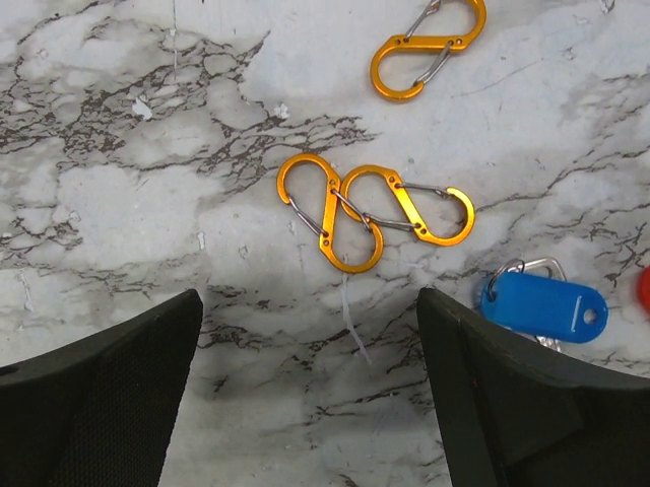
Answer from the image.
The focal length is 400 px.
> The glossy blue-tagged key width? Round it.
2 cm.
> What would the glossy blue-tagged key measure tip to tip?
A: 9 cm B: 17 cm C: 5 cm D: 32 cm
C
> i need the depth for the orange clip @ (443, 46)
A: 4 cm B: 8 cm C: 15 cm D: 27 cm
C
